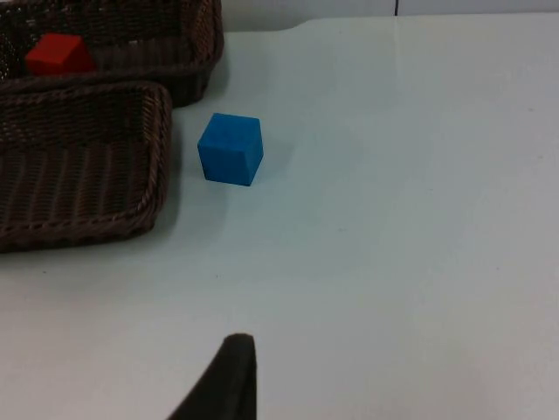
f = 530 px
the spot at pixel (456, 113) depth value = 58.7 centimeters
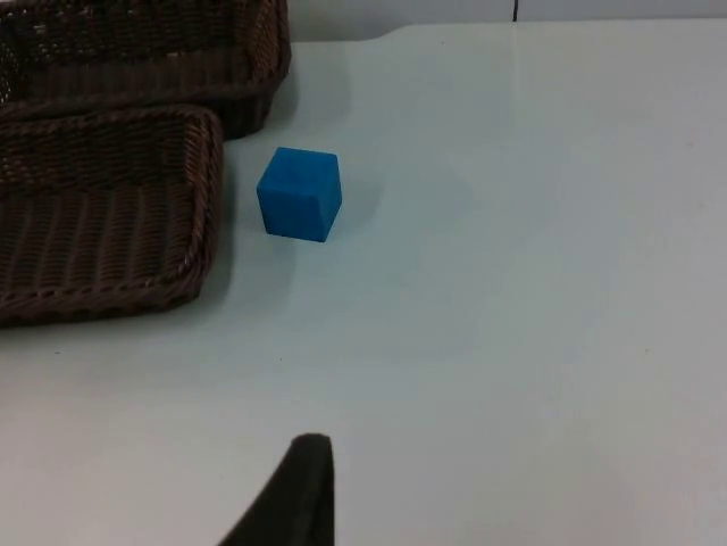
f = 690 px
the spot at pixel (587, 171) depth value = 56.9 centimeters
